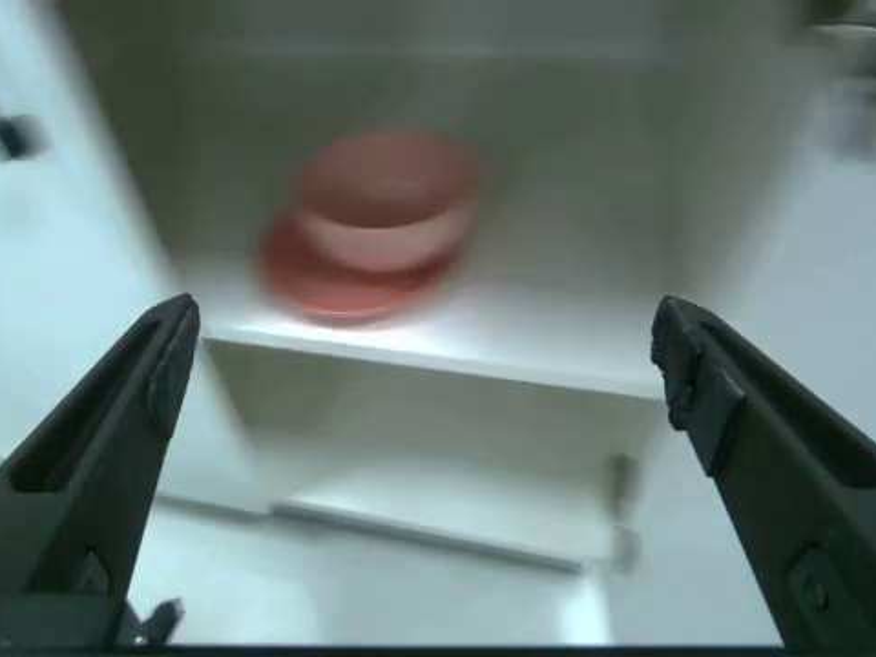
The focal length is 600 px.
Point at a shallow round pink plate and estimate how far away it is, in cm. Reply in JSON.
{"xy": [340, 294], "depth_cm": 44.4}
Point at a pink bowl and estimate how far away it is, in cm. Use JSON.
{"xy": [387, 181], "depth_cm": 48.6}
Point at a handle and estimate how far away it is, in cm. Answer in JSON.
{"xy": [8, 128], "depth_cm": 31.9}
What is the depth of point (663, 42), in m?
0.611
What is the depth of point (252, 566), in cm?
73.3
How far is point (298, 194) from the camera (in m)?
0.440
